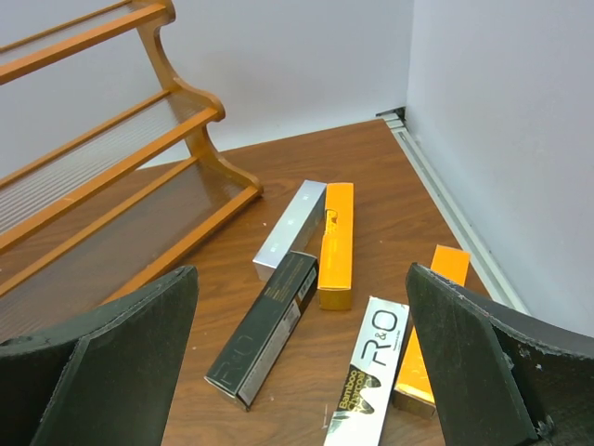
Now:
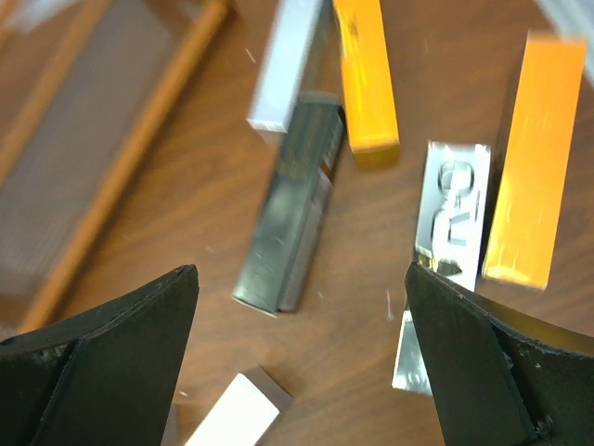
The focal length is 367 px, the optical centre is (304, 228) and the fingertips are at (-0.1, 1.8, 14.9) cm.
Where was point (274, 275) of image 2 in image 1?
[240, 367]
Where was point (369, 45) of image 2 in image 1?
[342, 229]
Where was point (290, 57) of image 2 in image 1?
[291, 227]
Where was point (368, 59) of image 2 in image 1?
[340, 237]
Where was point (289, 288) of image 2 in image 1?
[250, 380]
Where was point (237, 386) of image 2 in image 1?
out of view
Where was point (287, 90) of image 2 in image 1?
[285, 248]
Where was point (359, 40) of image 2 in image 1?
[336, 225]
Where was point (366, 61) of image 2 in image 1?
[338, 238]
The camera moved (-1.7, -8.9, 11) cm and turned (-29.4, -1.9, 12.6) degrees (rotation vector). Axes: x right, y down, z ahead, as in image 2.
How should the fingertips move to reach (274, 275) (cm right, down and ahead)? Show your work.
Match in image 1: (240, 367)
Lens distortion: small
Without the rotation = (240, 367) rotated by (29.4, 1.9, -12.6) degrees = (266, 182)
Parallax in y = 182 - 275 = -93 px
Pixels from centre = 182 - 228 = -46 px
Depth = (focal length * move down - pixels from centre * move ahead) / parallax = (367 * (-8.9) - (-46) * 11) / (-93) = (-3266.3 - (-506)) / (-93) = -2760.3 / (-93) = 29.7 cm
Right of the camera = (x - centre x) * depth / focal length = (274 - 304) * 29.7 / 367 = -2.4 cm
Down from the camera = (y - centre y) * depth / focal length = (275 - 228) * 29.7 / 367 = 3.8 cm
From the fingertips = (right, down, depth) - fingertips = (-2.4, 3.8, 29.7) - (-0.1, 1.8, 14.9) = (-2.3, 2.0, 14.8) cm
Between the fingers? no
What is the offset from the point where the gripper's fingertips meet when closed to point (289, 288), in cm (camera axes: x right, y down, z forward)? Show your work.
Match in image 1: (250, 380)
Lens distortion: small
Without the rotation = (250, 380) rotated by (29.4, 1.9, -12.6) degrees = (278, 191)
Parallax in y = 191 - 288 = -97 px
Pixels from centre = 191 - 228 = -37 px
Depth = (focal length * move down - pixels from centre * move ahead) / parallax = (367 * (-8.9) - (-37) * 11) / (-97) = (-3266.3 - (-407)) / (-97) = -2859.3 / (-97) = 29.5 cm
Right of the camera = (x - centre x) * depth / focal length = (289 - 304) * 29.5 / 367 = -1.2 cm
Down from the camera = (y - centre y) * depth / focal length = (288 - 228) * 29.5 / 367 = 4.8 cm
From the fingertips = (right, down, depth) - fingertips = (-1.2, 4.8, 29.5) - (-0.1, 1.8, 14.9) = (-1.1, 3.0, 14.6) cm
Between the fingers? no
